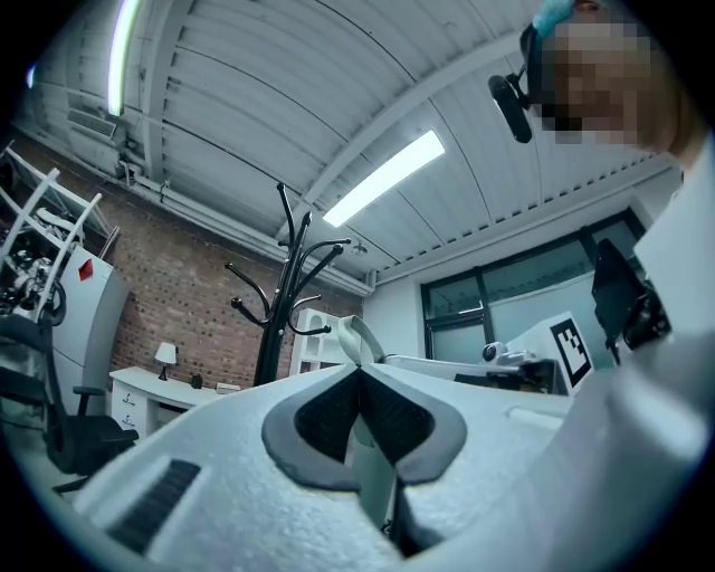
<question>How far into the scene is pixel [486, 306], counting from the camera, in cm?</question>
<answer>193.0 cm</answer>
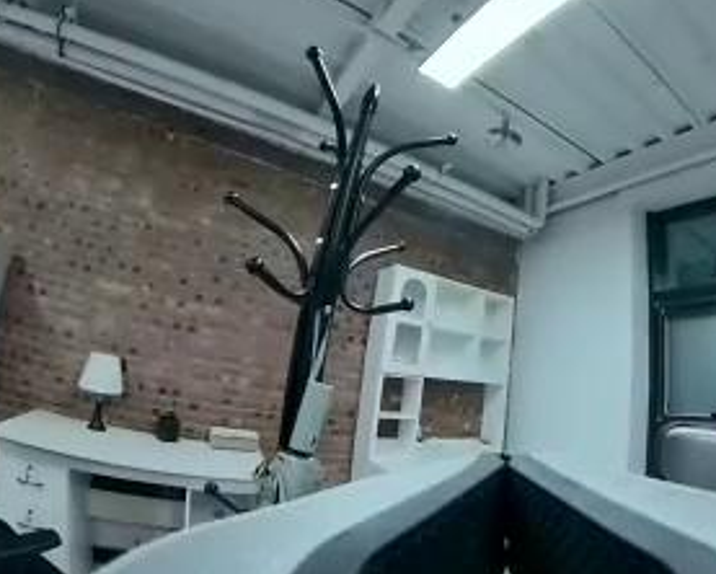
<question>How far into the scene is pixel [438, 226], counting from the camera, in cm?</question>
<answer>292.6 cm</answer>
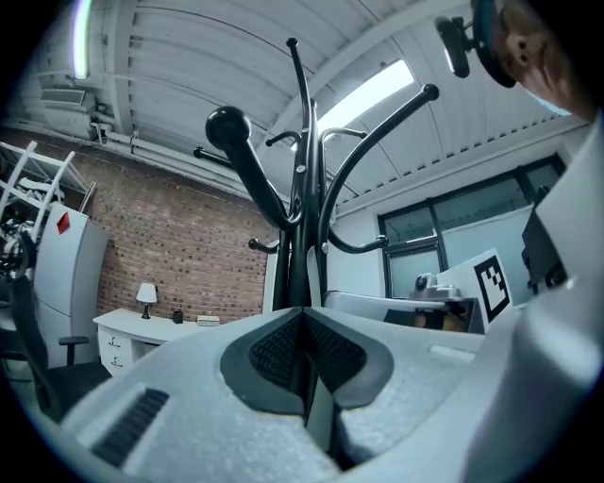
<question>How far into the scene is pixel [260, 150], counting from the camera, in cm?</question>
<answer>144.9 cm</answer>
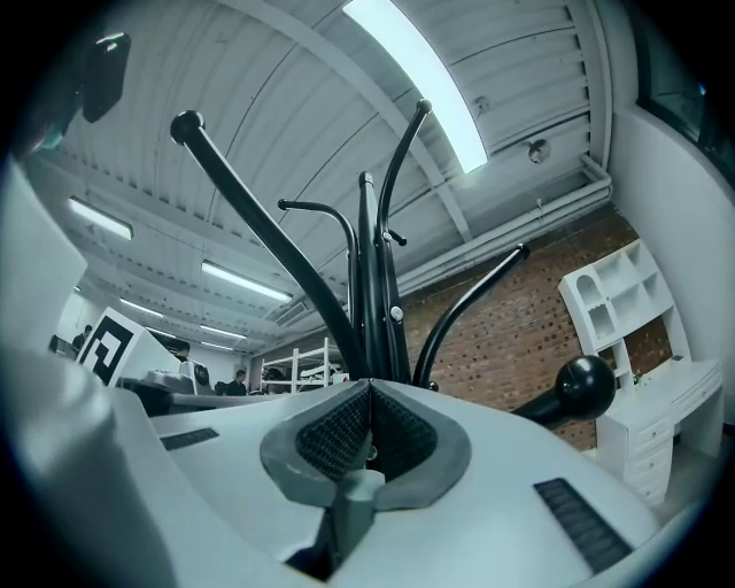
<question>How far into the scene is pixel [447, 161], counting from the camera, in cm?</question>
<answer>116.1 cm</answer>
